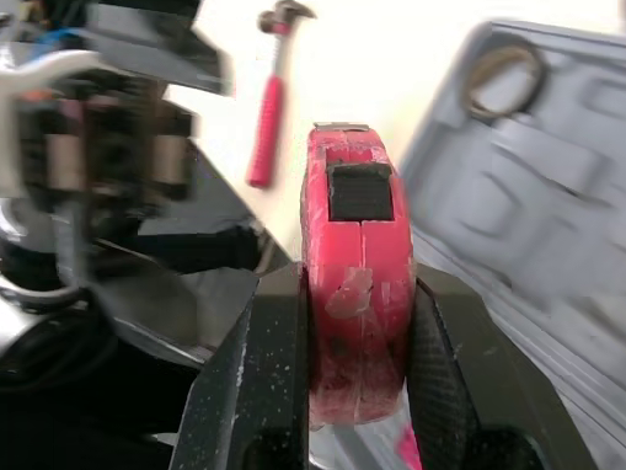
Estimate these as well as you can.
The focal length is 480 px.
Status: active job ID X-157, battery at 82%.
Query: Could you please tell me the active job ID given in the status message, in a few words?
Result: Job ID X-157
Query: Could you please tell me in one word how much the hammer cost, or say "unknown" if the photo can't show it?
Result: Unknown
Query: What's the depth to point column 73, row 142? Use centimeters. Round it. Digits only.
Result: 17
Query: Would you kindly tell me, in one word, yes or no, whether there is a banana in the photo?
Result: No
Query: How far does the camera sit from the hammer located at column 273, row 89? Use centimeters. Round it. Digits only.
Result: 43
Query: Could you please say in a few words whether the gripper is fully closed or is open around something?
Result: Open, around an object
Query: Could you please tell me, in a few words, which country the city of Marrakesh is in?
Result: It's in Morocco
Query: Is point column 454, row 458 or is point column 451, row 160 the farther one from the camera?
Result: point column 451, row 160
